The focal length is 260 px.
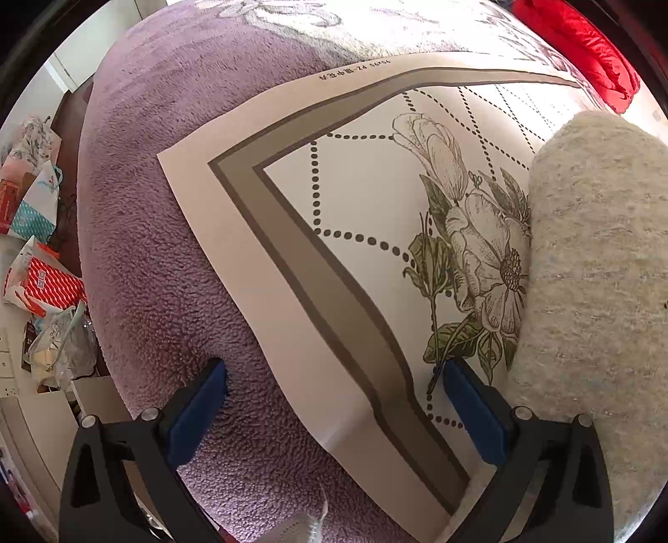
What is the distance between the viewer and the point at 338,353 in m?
0.111

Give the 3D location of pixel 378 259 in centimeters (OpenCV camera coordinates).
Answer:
(1.9, -1.1, 11.5)

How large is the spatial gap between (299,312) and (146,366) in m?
0.082

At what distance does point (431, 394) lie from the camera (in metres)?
0.119

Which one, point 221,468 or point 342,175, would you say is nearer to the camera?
point 221,468

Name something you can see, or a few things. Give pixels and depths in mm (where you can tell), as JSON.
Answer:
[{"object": "cream printed sheet", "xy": [334, 234], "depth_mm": 115}, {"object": "fluffy purple blanket", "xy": [159, 259], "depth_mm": 108}, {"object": "fluffy cream garment", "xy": [593, 267]}, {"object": "red cloth", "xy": [585, 46]}]

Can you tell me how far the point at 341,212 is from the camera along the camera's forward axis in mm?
118

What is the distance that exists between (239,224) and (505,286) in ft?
0.475

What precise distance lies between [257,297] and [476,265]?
0.368 ft

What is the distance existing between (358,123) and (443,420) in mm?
179

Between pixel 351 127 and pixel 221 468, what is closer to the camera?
pixel 221 468

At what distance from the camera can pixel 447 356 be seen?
0.124 m

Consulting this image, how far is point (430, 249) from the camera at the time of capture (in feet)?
0.398

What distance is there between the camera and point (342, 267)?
0.112m

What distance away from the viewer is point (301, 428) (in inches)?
4.01

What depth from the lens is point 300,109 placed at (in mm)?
138

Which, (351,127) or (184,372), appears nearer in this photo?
(184,372)

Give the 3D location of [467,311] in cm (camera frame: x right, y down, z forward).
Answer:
(6.9, 1.5, 12.1)
